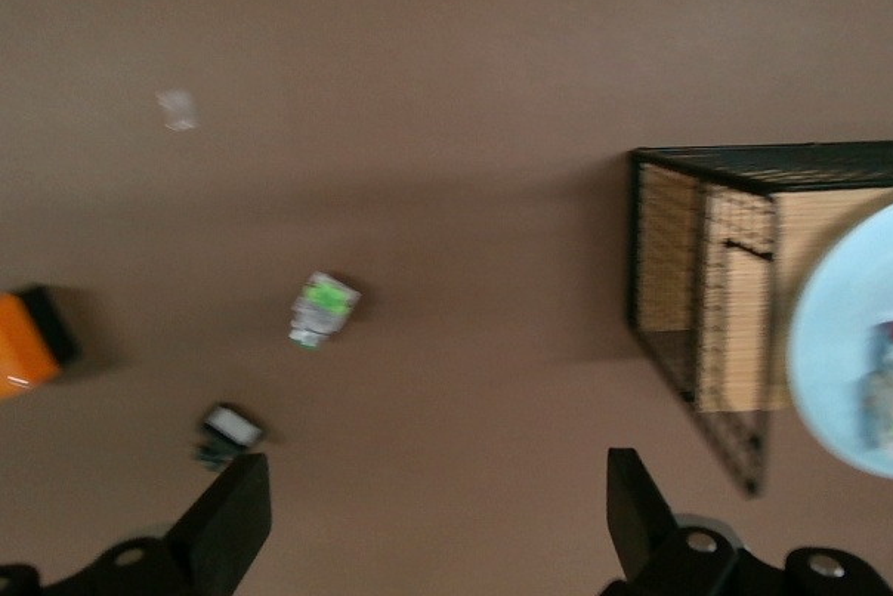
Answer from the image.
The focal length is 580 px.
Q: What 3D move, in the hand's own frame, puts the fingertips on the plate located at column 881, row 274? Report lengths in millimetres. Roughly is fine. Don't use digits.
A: Two hundred forty-seven millimetres to the right, thirty-one millimetres up and one hundred seventy-three millimetres forward
